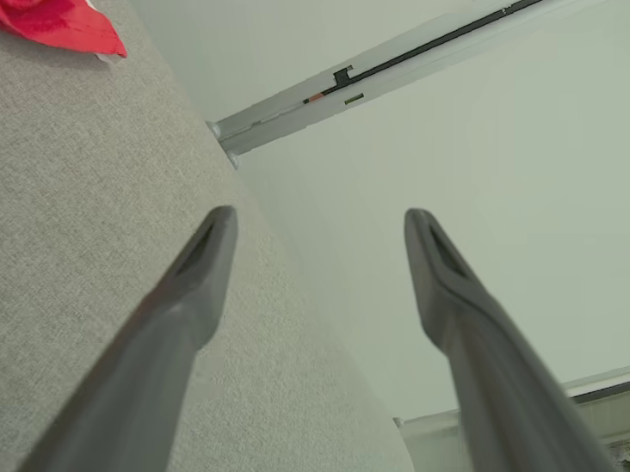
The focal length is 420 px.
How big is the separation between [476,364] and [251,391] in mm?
276

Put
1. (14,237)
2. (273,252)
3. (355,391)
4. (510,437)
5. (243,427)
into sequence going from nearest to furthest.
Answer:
(510,437) → (14,237) → (243,427) → (273,252) → (355,391)

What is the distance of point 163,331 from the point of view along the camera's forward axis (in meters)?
0.071

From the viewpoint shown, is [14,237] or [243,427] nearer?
[14,237]

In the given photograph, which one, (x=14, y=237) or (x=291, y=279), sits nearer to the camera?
(x=14, y=237)

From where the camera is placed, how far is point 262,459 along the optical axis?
11.98 inches

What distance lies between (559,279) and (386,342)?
1.383 ft

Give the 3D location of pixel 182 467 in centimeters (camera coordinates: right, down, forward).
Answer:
(-7.2, 12.5, 23.6)

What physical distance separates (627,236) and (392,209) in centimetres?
49.5

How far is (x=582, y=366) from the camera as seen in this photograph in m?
1.119

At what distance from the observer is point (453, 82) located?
70.2 centimetres

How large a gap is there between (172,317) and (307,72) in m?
0.693

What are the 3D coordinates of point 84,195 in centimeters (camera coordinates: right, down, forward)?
(-12.8, -2.3, 23.0)

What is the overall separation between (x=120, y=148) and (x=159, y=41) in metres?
0.501

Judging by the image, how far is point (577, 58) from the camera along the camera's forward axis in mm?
674

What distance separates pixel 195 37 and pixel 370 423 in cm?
63.8

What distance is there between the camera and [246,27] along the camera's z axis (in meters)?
0.657

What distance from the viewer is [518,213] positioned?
2.790 feet

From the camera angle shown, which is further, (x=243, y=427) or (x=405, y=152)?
(x=405, y=152)

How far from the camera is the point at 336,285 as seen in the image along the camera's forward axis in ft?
3.197

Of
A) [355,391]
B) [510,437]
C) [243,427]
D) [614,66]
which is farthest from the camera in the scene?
[614,66]

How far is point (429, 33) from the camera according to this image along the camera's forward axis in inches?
25.98

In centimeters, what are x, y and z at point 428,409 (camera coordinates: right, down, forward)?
(32.1, 49.0, 124.2)
